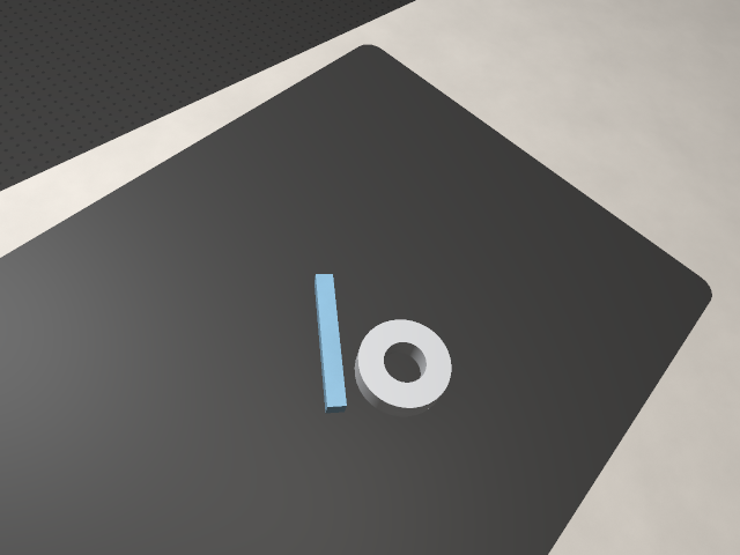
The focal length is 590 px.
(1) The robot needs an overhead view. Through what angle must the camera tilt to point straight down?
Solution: approx. 33°
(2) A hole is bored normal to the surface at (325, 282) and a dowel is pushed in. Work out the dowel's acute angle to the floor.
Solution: approx. 90°
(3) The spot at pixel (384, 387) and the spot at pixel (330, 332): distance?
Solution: approx. 0.059 meters
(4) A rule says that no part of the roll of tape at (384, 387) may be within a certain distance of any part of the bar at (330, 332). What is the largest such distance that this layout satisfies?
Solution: approx. 0.011 meters
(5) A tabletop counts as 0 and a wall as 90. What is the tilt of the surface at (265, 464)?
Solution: approx. 0°
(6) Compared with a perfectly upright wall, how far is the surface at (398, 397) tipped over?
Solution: approx. 90°
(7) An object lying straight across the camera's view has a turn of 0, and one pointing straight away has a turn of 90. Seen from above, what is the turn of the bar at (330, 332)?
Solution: approx. 83°
